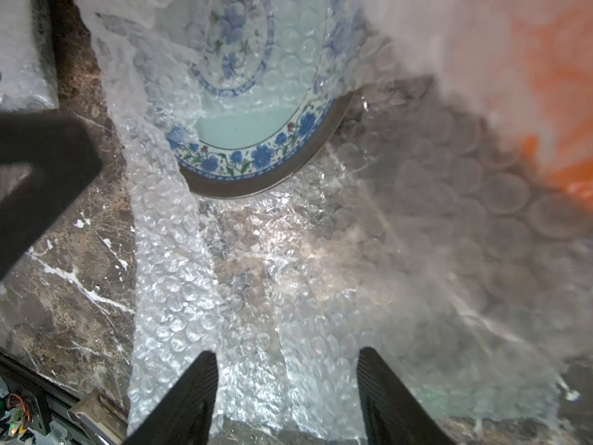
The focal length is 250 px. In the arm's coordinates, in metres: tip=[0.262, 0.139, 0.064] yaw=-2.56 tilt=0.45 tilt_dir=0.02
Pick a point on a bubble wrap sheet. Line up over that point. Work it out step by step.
Bubble wrap sheet: at (10, 25)
Where the gripper would land: (324, 291)
Error right in the image: about -0.204 m
Error up in the image: about 0.146 m
Image right, in the arm's axes = (cos(yaw), sin(yaw)) = (cos(-2.56), sin(-2.56)) = (-0.836, -0.549)
Image up, in the arm's axes = (-sin(yaw), cos(yaw)) = (0.549, -0.836)
Move = error right * image right + error up * image up = -0.204 * (-0.836, -0.549) + 0.146 * (0.549, -0.836) = (0.251, -0.010) m
Target = tip + move = (0.262, 0.139) + (0.251, -0.010) = (0.513, 0.129) m
Distance to move = sqrt(0.251^2 + (-0.010)^2) = 0.251 m
Lined up before the move (within 0.02 m)? 0.251 >= 0.02, so no
